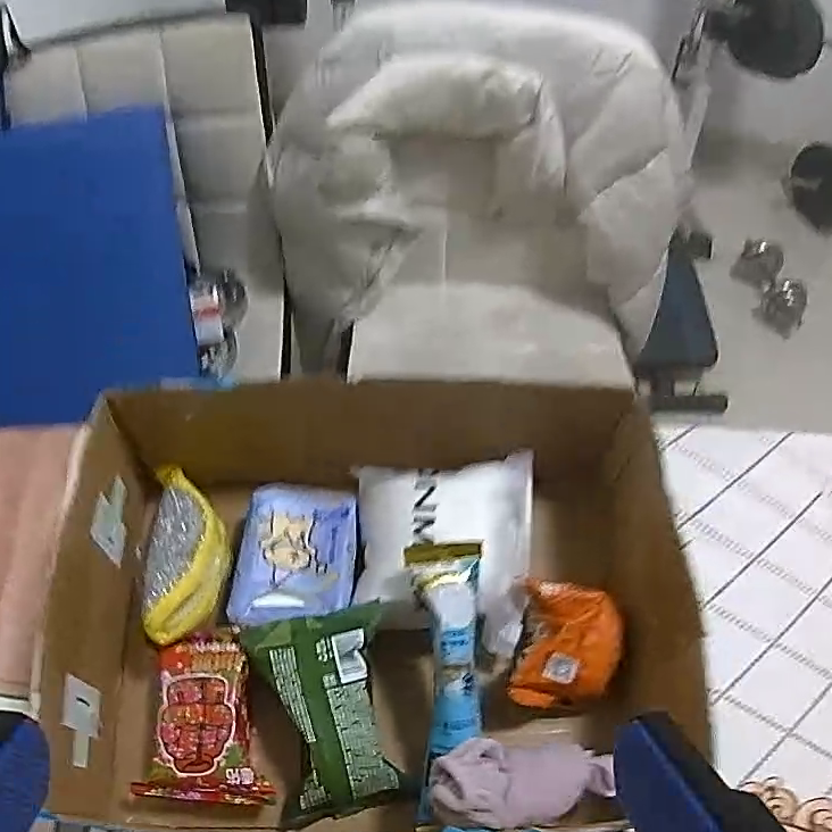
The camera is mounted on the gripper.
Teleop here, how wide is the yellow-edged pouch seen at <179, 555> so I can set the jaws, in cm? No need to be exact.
Probably around 5 centimetres.
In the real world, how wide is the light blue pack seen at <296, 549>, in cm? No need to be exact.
7 centimetres
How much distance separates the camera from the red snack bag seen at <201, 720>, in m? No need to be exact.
It's about 0.36 metres away.
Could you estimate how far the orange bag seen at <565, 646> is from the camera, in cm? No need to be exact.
That's 36 centimetres.
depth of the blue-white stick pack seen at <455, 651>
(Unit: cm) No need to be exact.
That's 35 centimetres.
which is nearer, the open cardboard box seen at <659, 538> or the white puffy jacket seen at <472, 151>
That's the open cardboard box.
